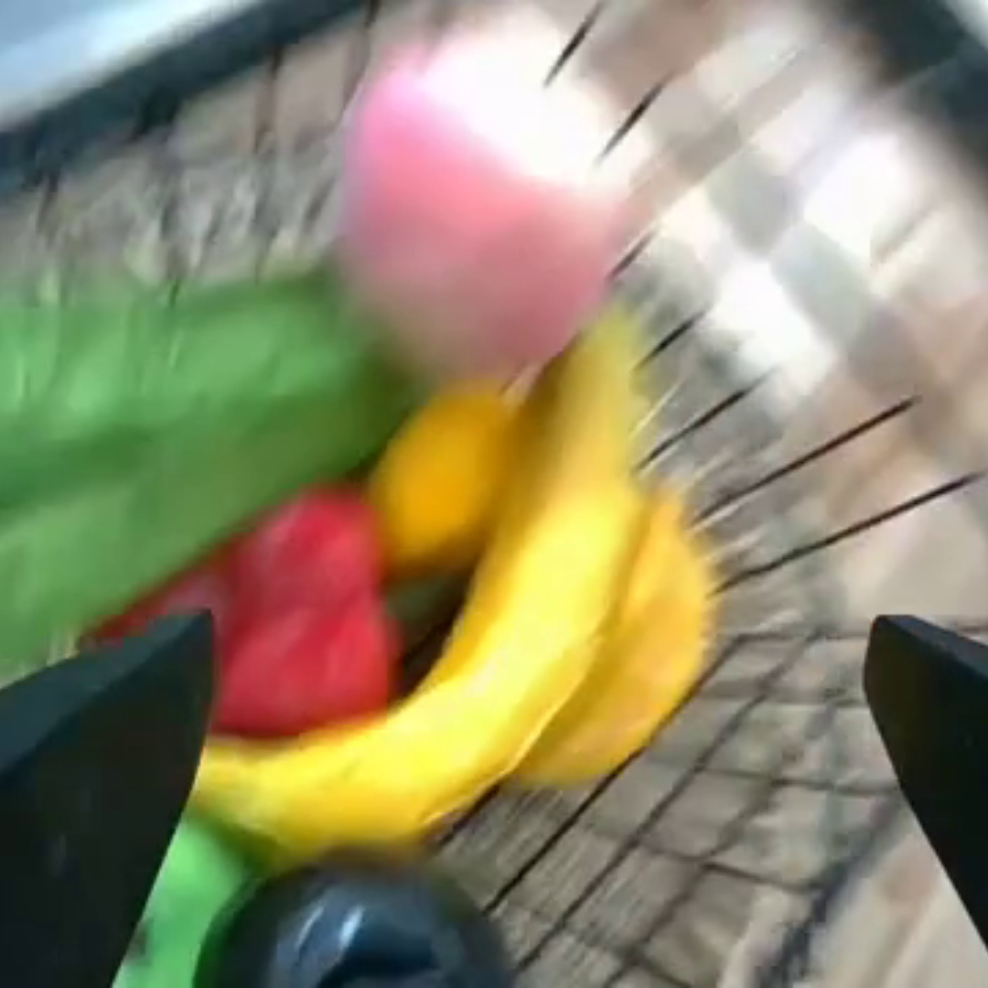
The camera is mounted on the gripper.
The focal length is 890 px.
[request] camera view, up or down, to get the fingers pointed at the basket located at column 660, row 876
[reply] Down.
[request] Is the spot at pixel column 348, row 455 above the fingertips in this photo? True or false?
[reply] True.
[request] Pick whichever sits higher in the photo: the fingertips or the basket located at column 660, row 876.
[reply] The fingertips.
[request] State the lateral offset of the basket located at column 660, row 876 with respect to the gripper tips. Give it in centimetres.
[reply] Right: 5.0 centimetres.
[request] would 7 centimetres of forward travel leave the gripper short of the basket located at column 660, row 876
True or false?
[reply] True.
